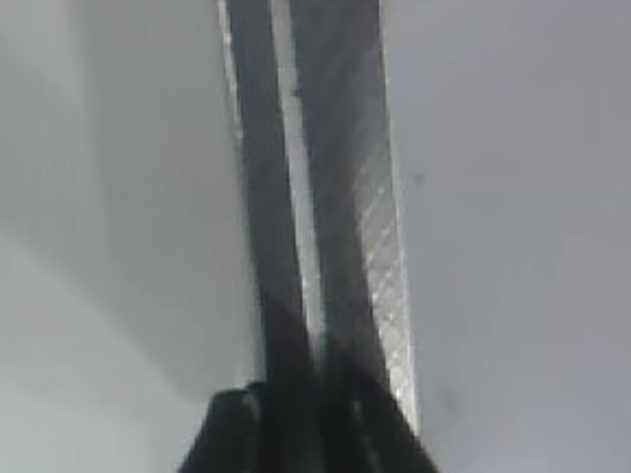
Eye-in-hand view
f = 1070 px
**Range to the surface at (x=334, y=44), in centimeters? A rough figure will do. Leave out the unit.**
11

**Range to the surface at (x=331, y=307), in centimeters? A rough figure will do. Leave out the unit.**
12

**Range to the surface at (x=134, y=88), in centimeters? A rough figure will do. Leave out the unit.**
11

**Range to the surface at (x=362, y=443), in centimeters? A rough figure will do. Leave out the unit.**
10

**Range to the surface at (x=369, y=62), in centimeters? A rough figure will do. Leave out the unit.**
11

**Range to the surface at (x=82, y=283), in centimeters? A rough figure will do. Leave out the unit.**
12

